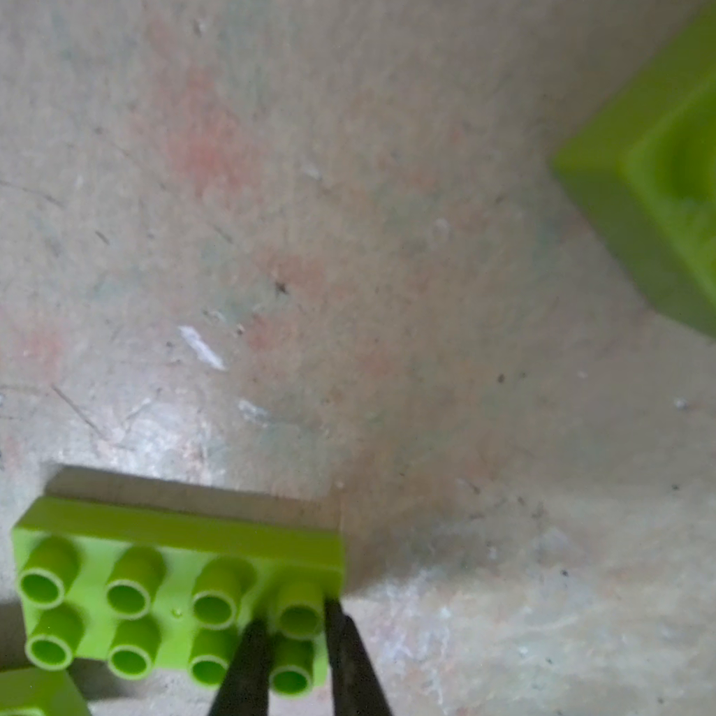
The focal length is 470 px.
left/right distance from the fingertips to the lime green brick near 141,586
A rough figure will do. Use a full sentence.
To be in line with the lime green brick near 141,586, the fingertips should slide 0.03 meters to the left.
